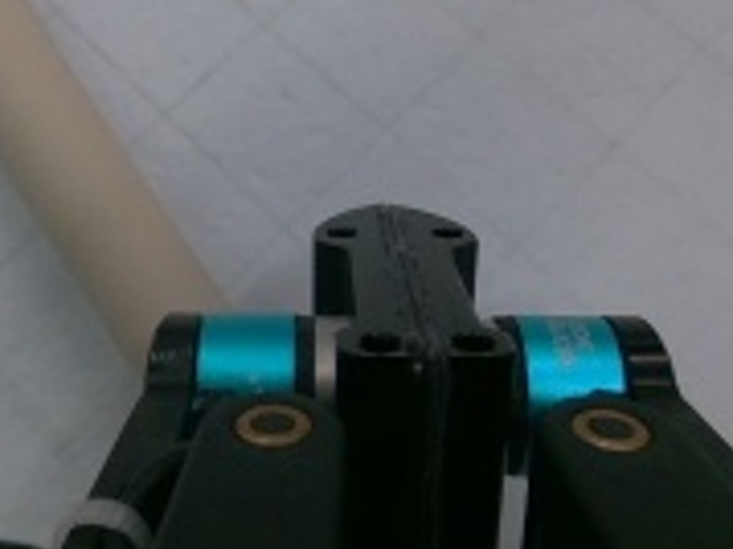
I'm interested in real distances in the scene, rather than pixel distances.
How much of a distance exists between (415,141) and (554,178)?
1.9 cm

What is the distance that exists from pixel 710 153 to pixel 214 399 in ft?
0.263

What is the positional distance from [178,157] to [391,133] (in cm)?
3.0

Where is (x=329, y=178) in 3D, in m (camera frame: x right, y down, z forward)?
(-0.005, -0.013, 0.122)

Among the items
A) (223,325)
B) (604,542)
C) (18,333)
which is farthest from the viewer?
(18,333)

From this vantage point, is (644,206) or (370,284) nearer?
(370,284)

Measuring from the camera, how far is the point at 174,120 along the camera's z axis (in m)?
0.123

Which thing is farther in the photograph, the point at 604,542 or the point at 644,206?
the point at 644,206

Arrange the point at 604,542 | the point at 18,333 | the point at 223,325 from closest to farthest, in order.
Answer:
the point at 604,542, the point at 223,325, the point at 18,333

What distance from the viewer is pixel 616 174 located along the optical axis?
123 millimetres

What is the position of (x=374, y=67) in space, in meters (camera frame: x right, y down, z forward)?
(0.001, -0.029, 0.126)

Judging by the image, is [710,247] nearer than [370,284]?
No

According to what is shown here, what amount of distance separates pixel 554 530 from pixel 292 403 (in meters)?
0.022

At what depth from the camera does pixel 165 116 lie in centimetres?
12.3

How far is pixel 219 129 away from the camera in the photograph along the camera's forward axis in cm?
12.3

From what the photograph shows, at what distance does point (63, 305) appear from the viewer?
0.116 meters

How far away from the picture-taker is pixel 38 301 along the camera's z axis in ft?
0.381

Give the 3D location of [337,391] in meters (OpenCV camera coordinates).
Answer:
(-0.003, 0.010, 0.075)

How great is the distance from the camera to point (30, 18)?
0.404ft

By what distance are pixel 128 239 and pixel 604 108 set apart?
0.223 feet

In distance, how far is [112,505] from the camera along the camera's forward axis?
0.217ft

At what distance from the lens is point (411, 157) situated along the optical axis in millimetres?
123

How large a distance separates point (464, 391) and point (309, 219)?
51 millimetres
